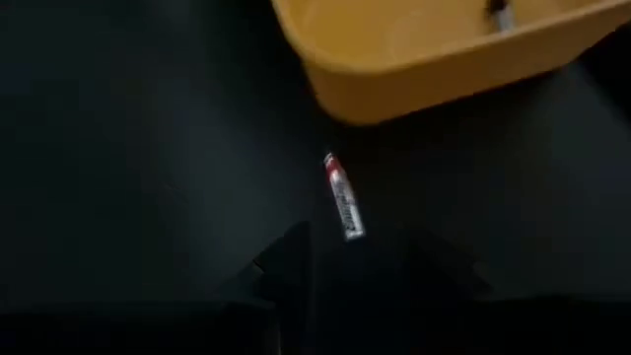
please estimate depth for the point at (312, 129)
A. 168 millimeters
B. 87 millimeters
A
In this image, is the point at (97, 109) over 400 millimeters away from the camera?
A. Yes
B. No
B
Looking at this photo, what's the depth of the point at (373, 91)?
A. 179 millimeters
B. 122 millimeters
B
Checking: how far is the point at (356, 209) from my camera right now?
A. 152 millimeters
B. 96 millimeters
A
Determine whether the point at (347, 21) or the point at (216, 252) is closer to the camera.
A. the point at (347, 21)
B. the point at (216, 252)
B
